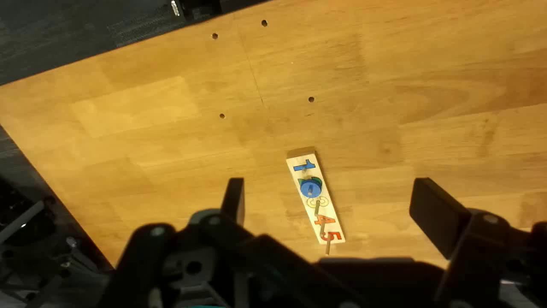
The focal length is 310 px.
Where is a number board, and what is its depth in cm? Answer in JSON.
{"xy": [302, 164], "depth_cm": 54.7}
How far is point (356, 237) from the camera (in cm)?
61.9
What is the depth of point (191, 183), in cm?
65.0
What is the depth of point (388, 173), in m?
0.527
